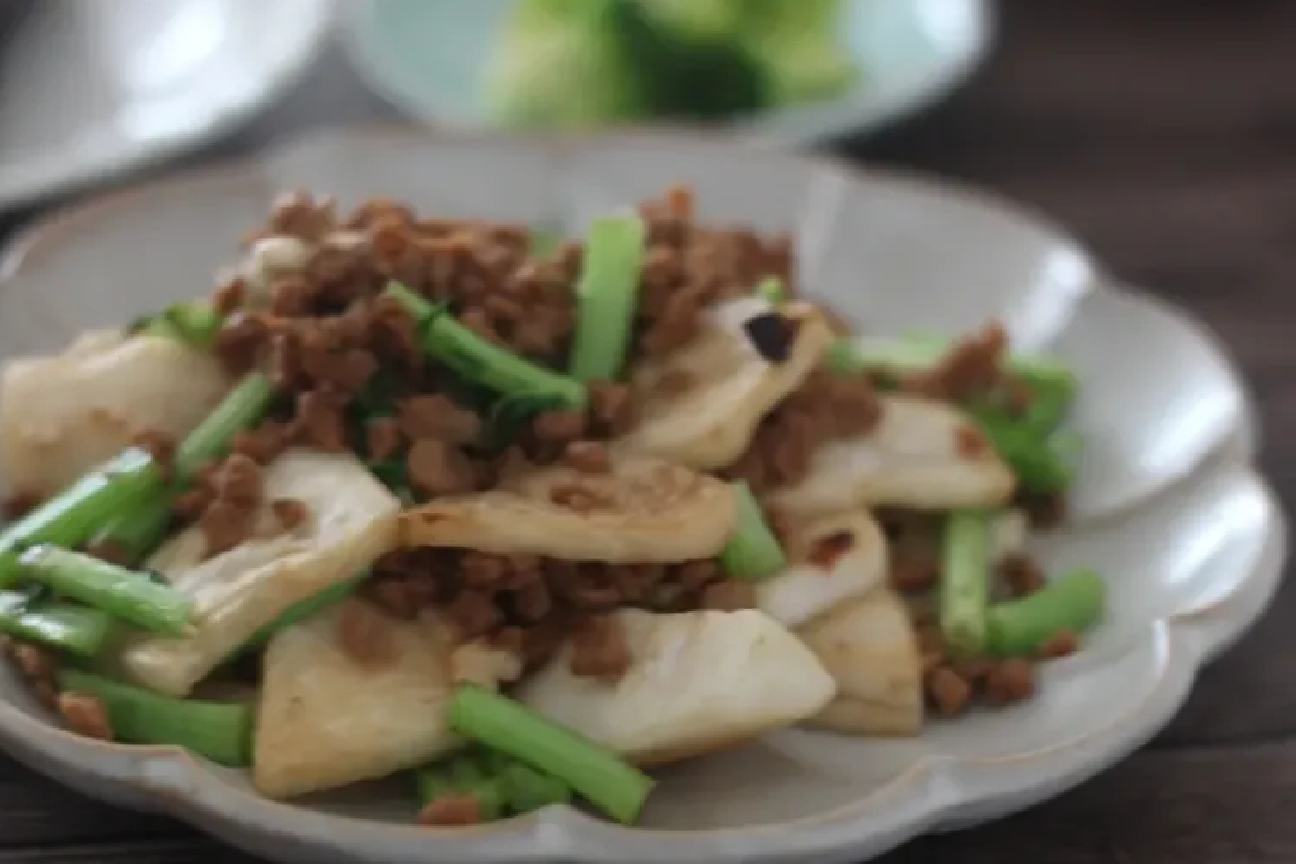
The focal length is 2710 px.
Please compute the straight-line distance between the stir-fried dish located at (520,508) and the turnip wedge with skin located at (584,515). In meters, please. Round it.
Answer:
I get 0.01 m.
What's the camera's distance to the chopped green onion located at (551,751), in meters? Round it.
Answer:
Looks like 0.38 m.
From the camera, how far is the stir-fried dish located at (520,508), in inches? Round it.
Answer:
Estimated at 15 in.
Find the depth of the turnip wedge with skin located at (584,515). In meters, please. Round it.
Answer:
It's roughly 0.39 m from the lens.
